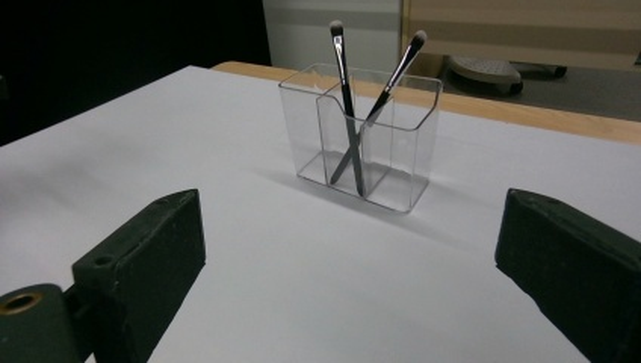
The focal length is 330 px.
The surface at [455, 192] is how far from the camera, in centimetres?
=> About 30.2 centimetres.
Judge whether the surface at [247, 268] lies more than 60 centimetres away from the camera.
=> No.
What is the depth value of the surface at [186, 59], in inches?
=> About 58.6 inches.
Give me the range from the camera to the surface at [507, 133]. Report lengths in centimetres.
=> About 36.8 centimetres.
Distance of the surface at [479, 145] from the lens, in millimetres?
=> About 355 millimetres.
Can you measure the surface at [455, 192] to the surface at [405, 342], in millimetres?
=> About 153 millimetres.
